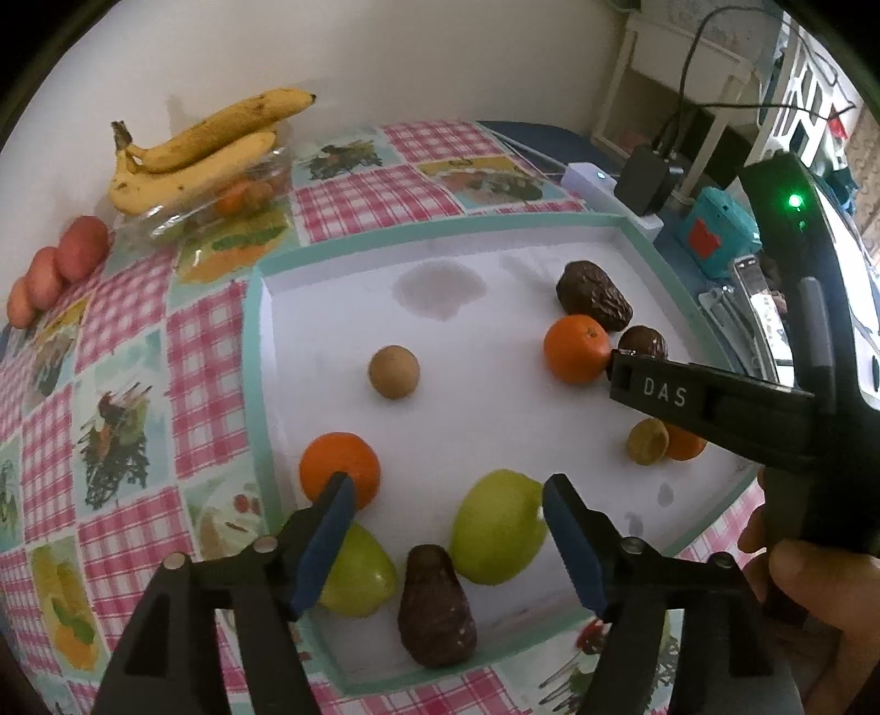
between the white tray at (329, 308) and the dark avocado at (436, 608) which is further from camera The white tray lies farther out.
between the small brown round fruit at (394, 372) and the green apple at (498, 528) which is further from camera The small brown round fruit lies farther out.
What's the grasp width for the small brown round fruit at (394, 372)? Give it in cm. Around 2.5 cm, I'd say.
